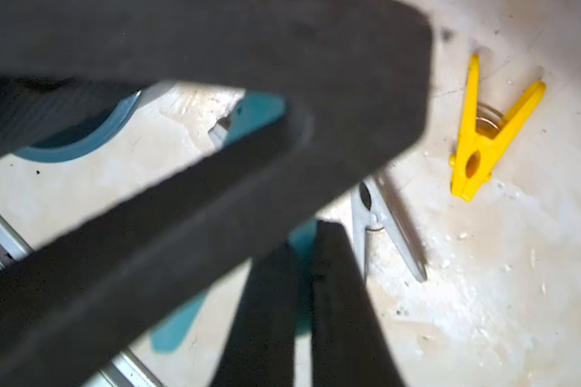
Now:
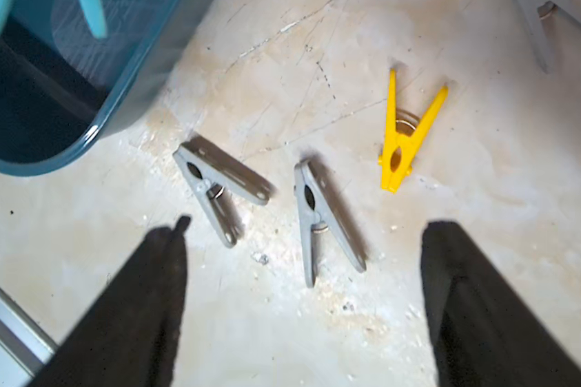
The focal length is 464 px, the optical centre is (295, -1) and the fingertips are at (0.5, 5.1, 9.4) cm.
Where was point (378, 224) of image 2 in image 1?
[443, 228]
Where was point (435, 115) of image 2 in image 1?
[526, 115]
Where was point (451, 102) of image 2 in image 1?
[546, 100]
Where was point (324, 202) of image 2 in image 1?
[381, 201]
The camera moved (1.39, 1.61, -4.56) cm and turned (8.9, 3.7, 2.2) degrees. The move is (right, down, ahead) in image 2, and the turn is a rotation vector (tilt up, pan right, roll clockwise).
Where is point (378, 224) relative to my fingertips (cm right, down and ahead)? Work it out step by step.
Same point in image 1: (443, 228)
Lens distortion: small
With the camera's turn undone = (443, 228) rotated by (-8.9, -3.7, -2.2) degrees = (434, 314)
Parallax in y = 314 − 224 = 90 px
Pixels from centre = 314 − (-1) = 315 px
Depth = (focal length × move down − pixels from centre × move ahead) ÷ parallax = (464 × 1.61 − 315 × (-4.56)) ÷ 90 = (747.04 − (-1436.4)) ÷ 90 = 2183.44 ÷ 90 = 24.3 cm
Right of the camera ≈ 4.4 cm
Down from the camera ≈ 11.0 cm
Offset = (right, down, depth) − fingertips = (4.4, 11.0, 24.3) − (0.5, 5.1, 9.4) = (3.9, 5.9, 14.9) cm
Is that point where the fingertips would close? no
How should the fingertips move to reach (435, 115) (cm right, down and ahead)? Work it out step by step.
Same point in image 1: (526, 115)
Lens distortion: small
With the camera's turn undone = (526, 115) rotated by (-8.9, -3.7, -2.2) degrees = (506, 182)
Parallax in x = 506 − 435 = 71 px
Pixels from centre = 506 − 295 = 211 px
Depth = (focal length × move right − pixels from centre × move ahead) ÷ parallax = (464 × 1.39 − 211 × (-4.56)) ÷ 71 = (644.96 − (-962.16)) ÷ 71 = 1607.12 ÷ 71 = 22.6 cm
Right of the camera ≈ 6.8 cm
Down from the camera ≈ 5.3 cm
Offset = (right, down, depth) − fingertips = (6.8, 5.3, 22.6) − (0.5, 5.1, 9.4) = (6.3, 0.2, 13.2) cm
Is that point where the fingertips would close? no
